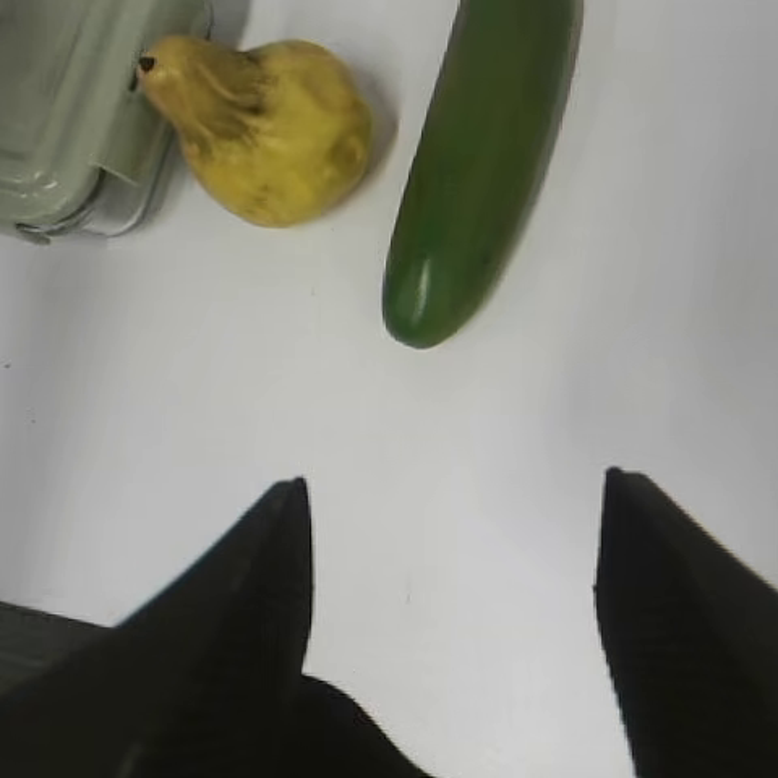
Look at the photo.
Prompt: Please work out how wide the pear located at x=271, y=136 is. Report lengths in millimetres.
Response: Around 70 mm

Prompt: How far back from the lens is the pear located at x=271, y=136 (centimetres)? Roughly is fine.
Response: Around 29 cm

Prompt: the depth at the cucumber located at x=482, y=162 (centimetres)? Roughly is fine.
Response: Around 29 cm

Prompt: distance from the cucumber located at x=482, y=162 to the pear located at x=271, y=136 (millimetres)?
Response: Around 77 mm

